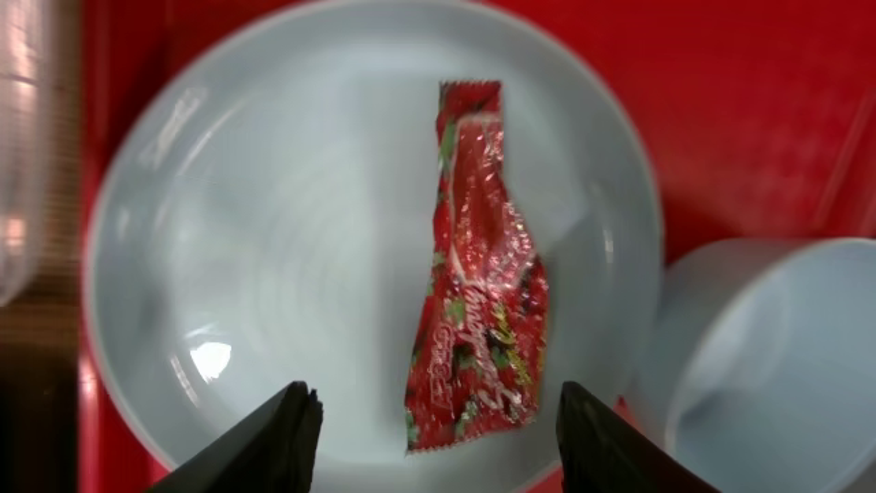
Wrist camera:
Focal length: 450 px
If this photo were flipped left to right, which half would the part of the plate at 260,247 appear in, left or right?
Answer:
right
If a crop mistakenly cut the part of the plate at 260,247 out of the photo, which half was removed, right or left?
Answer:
left
